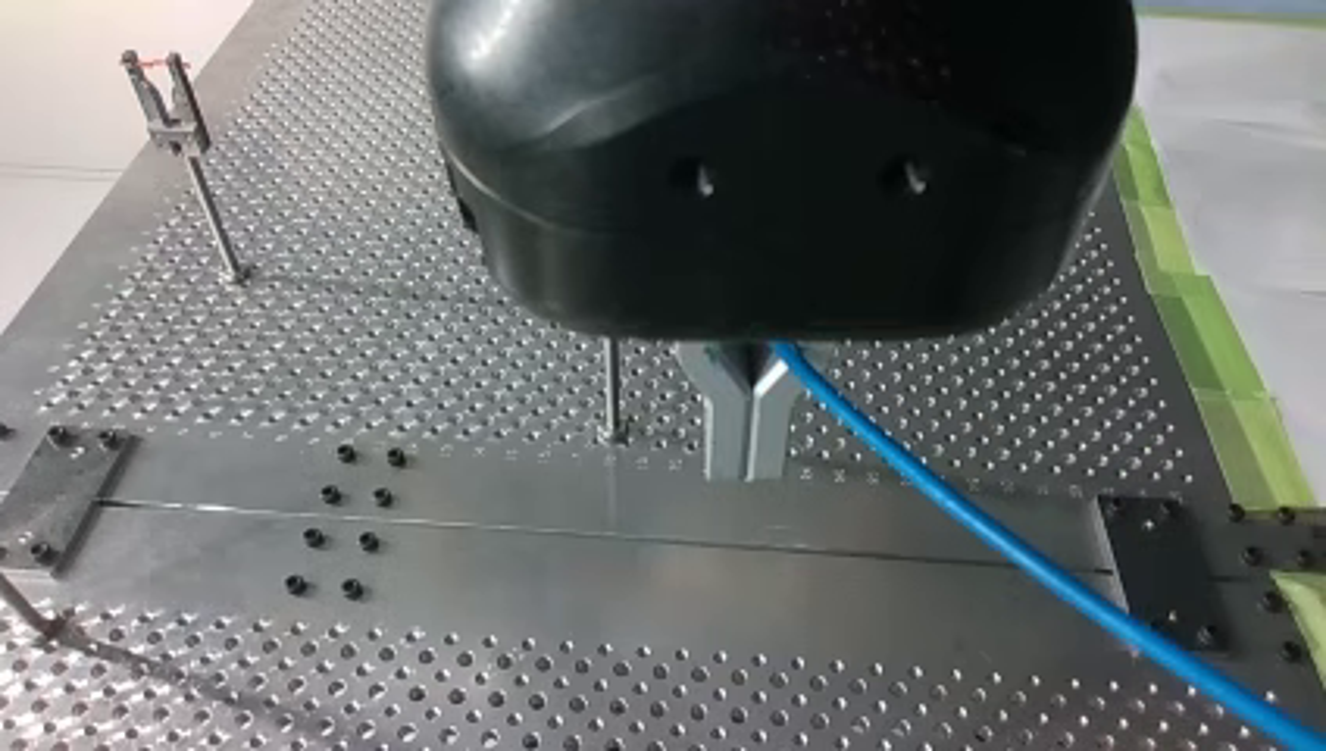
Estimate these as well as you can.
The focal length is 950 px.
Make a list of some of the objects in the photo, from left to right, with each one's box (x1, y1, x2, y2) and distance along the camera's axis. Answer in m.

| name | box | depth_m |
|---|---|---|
| thin metal post | [185, 156, 244, 282] | 0.618 |
| thin metal post | [600, 338, 625, 444] | 0.584 |

